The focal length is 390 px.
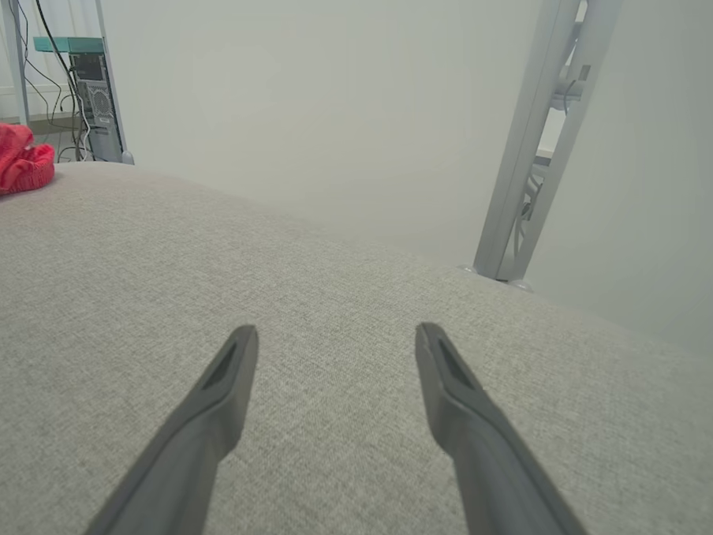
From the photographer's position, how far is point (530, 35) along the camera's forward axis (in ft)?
1.466

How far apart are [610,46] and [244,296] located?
0.449 metres

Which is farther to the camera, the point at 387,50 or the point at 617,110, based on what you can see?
the point at 387,50

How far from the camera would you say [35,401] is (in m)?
0.125

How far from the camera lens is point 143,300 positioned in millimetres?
186

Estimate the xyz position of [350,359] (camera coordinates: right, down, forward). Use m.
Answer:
(-0.003, 0.039, 0.161)

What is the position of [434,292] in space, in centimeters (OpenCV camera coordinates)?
(4.5, 1.5, 22.8)

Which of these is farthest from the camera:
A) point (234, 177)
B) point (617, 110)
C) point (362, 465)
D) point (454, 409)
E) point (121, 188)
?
point (234, 177)

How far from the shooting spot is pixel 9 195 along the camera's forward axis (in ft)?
1.044

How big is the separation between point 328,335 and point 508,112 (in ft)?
1.376

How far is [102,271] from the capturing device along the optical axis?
0.209 m

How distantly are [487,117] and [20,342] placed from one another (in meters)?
0.503

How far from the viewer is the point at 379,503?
105 millimetres

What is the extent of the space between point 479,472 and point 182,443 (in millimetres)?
52

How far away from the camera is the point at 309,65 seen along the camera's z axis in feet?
2.021

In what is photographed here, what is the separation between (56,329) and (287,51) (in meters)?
0.596

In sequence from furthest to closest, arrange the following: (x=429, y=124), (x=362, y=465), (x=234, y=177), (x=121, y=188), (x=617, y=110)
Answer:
(x=234, y=177) > (x=429, y=124) > (x=617, y=110) > (x=121, y=188) > (x=362, y=465)

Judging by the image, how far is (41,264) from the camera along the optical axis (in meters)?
0.210

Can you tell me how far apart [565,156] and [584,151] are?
0.73 inches

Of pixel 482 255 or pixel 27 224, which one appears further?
pixel 482 255

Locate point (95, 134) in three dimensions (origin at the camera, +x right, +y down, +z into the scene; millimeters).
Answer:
(-908, -464, 1331)

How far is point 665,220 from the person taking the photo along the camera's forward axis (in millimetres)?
432

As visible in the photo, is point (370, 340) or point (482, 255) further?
point (482, 255)
